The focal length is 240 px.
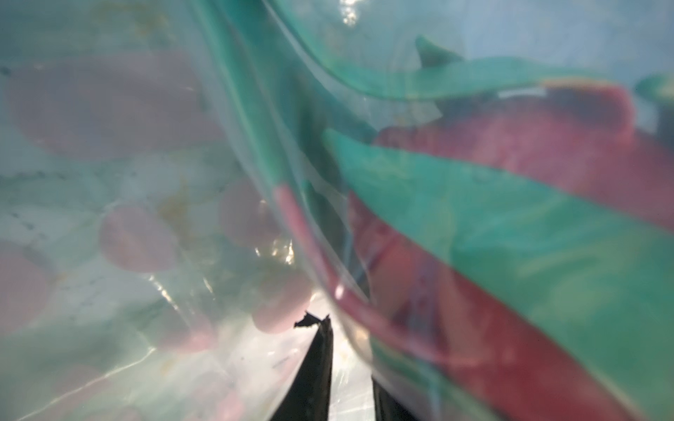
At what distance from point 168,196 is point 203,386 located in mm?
85

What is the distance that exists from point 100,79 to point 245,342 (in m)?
0.10

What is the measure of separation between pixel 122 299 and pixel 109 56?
0.07 meters

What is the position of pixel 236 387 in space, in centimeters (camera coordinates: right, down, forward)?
(-5.4, 8.6, 11.3)

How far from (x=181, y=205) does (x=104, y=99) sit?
0.03m

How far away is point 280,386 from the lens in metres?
0.12

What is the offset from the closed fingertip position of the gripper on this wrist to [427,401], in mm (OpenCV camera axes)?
(39, 43, 20)

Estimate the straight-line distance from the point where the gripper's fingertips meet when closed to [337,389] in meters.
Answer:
0.07

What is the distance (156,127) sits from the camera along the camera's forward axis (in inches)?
2.86

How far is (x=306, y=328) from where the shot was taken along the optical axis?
0.388 ft

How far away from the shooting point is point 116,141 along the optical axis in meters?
0.07

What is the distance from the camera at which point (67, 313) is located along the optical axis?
0.263ft

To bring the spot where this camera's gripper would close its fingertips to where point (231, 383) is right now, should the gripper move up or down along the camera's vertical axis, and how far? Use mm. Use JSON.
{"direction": "down", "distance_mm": 32}

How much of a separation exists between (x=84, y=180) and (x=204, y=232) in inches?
1.38

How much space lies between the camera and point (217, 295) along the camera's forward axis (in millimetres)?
97

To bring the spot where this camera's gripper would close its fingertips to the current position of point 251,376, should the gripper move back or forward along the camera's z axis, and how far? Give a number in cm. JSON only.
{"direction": "forward", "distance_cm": 2.0}

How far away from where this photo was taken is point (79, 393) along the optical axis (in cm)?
8.9

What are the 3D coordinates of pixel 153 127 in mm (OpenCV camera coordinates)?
(-60, -20, 72)

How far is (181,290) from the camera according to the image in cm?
9.1

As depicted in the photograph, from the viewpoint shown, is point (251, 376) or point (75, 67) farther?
point (251, 376)

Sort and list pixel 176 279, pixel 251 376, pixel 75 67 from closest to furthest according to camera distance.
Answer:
pixel 75 67, pixel 176 279, pixel 251 376

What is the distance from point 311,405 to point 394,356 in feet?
0.11

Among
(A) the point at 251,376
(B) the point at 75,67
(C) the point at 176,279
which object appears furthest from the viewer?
(A) the point at 251,376

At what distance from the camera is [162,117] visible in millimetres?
72

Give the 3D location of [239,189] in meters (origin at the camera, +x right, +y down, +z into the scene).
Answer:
(-0.040, -0.003, 0.088)

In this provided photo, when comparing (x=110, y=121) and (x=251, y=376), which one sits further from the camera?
(x=251, y=376)

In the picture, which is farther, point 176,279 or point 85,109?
point 176,279
